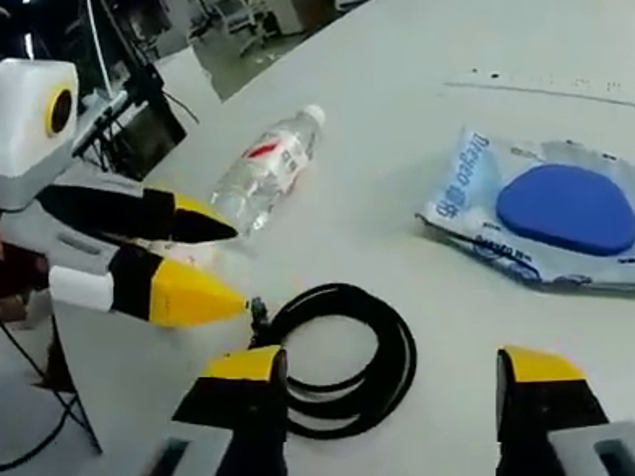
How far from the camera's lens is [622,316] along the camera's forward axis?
0.143 m

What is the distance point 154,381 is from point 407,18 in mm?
778

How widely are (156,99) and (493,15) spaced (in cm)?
71.7

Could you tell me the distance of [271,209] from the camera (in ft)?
1.116

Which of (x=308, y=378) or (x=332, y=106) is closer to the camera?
(x=308, y=378)

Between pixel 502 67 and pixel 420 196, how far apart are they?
0.252 metres

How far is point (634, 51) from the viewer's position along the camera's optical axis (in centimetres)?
27.0

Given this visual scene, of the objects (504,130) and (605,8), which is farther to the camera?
(605,8)

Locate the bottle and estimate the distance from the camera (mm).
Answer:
(266, 169), 318 mm

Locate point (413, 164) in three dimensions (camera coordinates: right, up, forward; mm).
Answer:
(90, 69, 307)

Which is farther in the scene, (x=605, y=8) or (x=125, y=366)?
(x=605, y=8)

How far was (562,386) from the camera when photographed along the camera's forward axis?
66 millimetres

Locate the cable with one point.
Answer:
[342,363]

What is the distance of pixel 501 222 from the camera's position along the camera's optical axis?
8.68 inches

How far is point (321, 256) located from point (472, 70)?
12.58 inches

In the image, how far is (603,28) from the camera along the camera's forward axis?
331 millimetres

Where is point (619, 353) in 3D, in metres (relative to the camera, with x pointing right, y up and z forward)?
(0.169, -0.077, 0.133)

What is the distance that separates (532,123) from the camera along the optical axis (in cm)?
27.4

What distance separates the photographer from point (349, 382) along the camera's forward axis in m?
0.202
